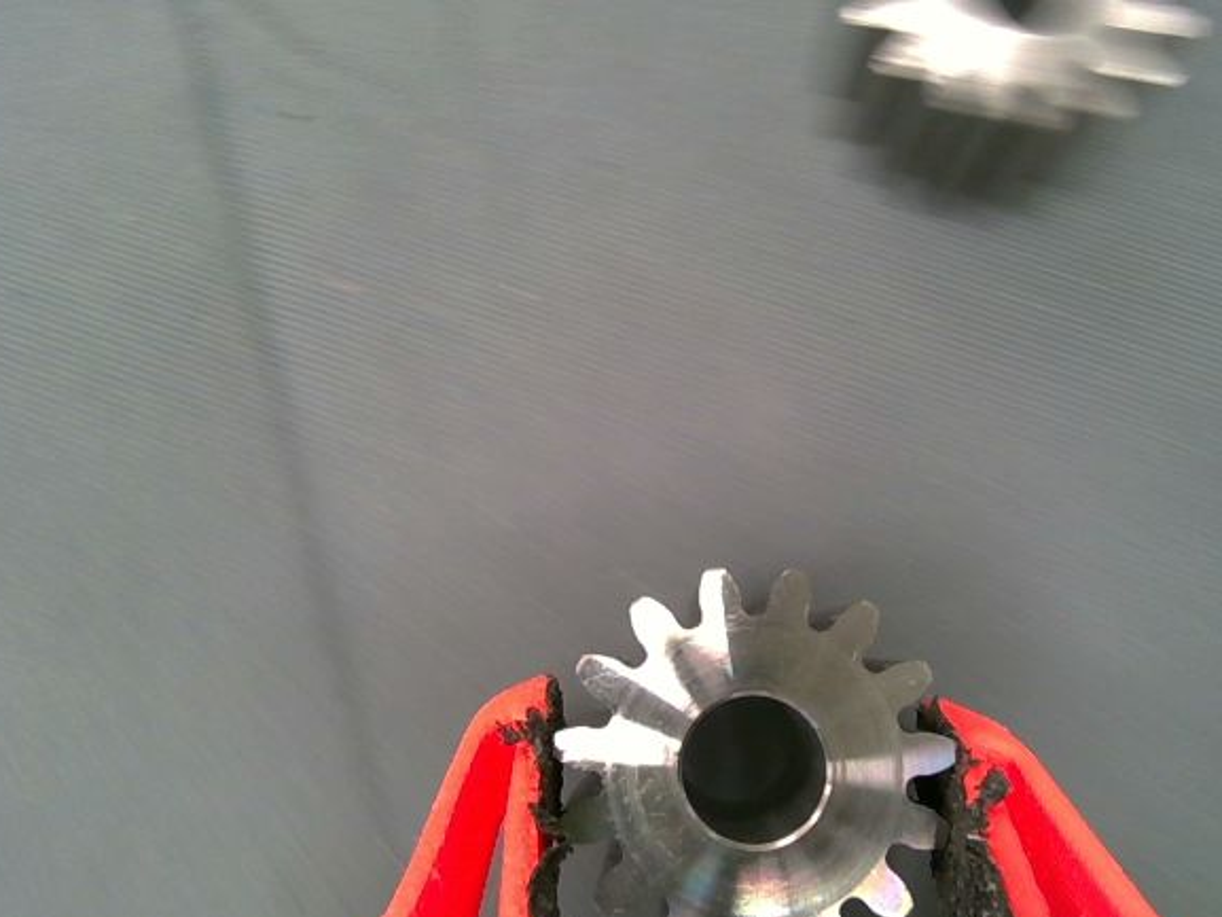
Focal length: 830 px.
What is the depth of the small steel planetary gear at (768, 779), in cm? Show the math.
Actual size: about 3.9 cm
Opposite edges: (563, 730), (936, 819)
Size in pixels = sqrt((936 - 563)^2 + (819 - 730)^2) = 383 px
Depth = focal length * actual size / size in pixels = 830 * 3.9 / 383 = 8.5 cm
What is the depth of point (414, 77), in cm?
13.7
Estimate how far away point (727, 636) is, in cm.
8.6
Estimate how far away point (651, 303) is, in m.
0.130
